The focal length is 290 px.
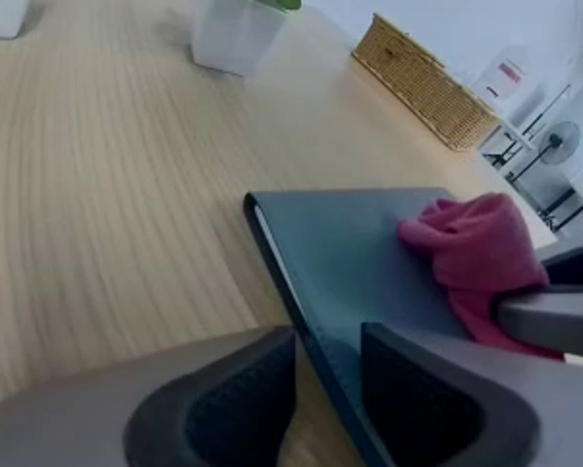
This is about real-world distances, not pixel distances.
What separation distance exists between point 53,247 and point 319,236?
0.12m

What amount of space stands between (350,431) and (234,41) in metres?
0.26

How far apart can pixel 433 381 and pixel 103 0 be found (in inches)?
14.69

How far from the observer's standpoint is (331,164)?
217 mm

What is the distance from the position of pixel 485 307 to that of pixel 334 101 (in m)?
0.26

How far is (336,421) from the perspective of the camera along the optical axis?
10.8 centimetres

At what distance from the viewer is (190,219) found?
133 mm

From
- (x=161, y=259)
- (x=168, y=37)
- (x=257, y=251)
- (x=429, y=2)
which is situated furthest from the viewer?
(x=429, y=2)

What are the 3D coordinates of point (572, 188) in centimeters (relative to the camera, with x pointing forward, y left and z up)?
(300.3, -394.8, 47.3)

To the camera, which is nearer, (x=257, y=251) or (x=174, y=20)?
(x=257, y=251)

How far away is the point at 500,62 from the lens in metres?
1.60

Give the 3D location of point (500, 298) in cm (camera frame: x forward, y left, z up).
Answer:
(13.5, -11.1, -3.9)

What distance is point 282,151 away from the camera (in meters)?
0.20

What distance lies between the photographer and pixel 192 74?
203 mm

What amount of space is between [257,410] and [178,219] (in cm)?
8.5

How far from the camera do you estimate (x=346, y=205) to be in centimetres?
17.3

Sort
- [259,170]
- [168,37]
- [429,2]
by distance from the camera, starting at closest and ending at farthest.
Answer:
[259,170] → [168,37] → [429,2]

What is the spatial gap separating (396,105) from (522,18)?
199.7 centimetres

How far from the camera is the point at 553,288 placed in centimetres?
12.2

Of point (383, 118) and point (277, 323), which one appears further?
point (383, 118)

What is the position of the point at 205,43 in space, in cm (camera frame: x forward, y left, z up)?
(19.4, 7.1, 14.6)

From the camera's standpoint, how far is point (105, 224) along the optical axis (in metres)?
0.11
